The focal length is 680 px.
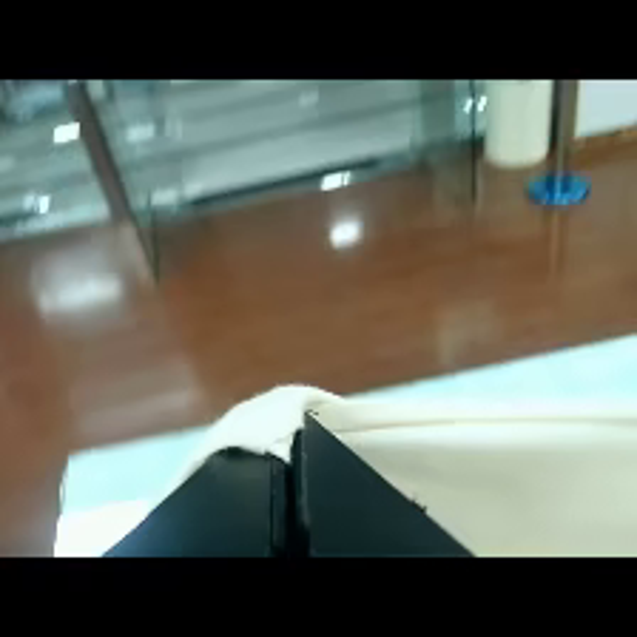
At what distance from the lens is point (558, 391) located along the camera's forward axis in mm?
896
